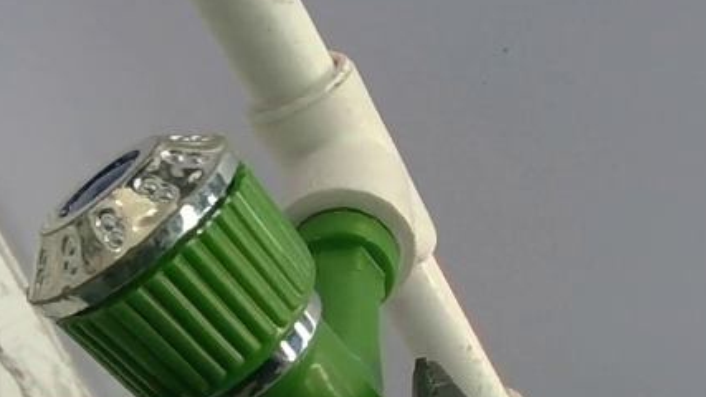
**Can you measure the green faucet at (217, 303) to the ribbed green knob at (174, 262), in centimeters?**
0.9

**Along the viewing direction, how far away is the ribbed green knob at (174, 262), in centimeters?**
9.5

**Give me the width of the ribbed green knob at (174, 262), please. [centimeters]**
3.7

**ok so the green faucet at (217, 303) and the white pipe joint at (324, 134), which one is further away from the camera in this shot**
white pipe joint

